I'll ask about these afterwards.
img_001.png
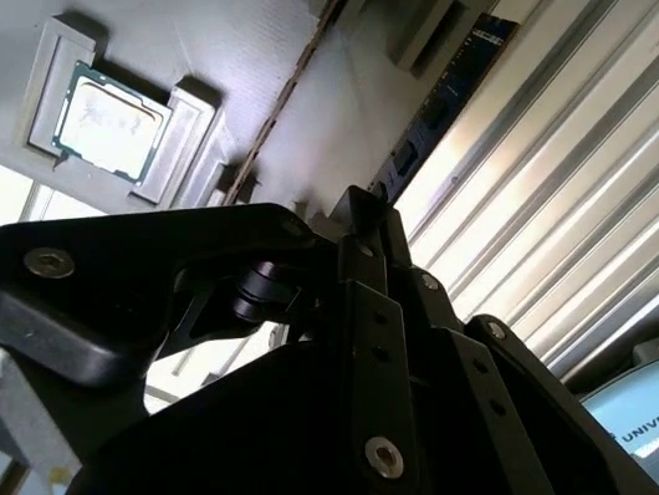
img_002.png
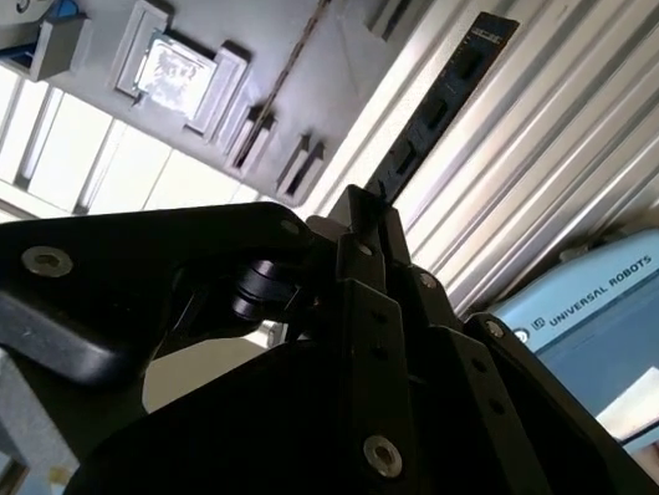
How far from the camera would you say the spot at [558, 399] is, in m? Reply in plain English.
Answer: Looking through the camera, the spot at [558, 399] is about 0.097 m away.
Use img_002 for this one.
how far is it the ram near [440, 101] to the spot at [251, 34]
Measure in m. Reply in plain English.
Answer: The segment joining the ram near [440, 101] and the spot at [251, 34] has a length of 0.180 m.
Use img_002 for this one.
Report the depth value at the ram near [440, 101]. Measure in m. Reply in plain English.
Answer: The ram near [440, 101] has a depth from the camera of 0.134 m.
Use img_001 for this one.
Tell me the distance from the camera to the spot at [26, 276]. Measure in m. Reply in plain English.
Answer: The estimated depth of the spot at [26, 276] from the camera is 0.069 m.
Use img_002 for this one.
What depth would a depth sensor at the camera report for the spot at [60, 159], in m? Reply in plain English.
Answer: The estimated depth of the spot at [60, 159] from the camera is 0.320 m.
